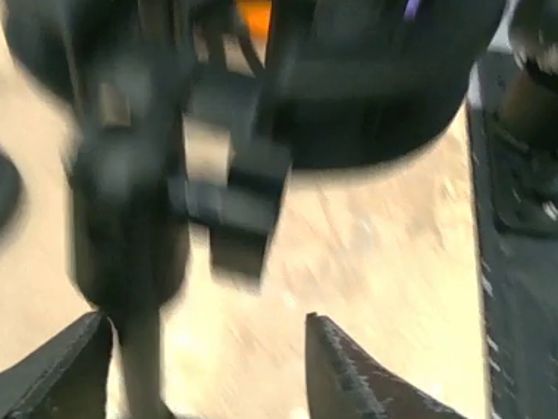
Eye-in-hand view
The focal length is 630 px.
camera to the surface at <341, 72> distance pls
4.3 inches, roughly.

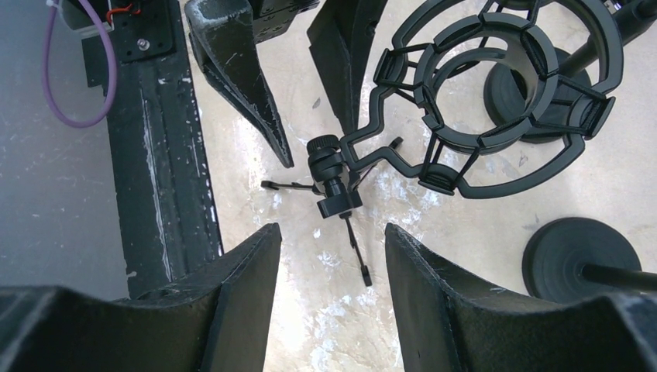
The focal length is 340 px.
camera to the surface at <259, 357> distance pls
4.5 inches, roughly.

